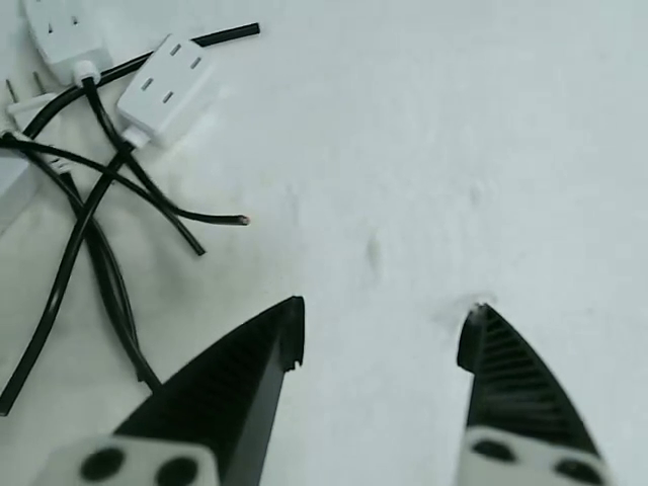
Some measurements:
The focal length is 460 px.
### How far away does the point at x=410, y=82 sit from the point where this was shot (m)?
The depth is 0.243 meters.

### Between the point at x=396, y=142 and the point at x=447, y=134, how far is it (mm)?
Roughly 27 millimeters.

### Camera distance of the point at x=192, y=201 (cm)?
Estimated at 22.4 centimeters.

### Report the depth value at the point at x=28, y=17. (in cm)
It's roughly 23.1 centimeters from the lens.

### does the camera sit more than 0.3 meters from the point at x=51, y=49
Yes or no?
No

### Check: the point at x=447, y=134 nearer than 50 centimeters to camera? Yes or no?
Yes

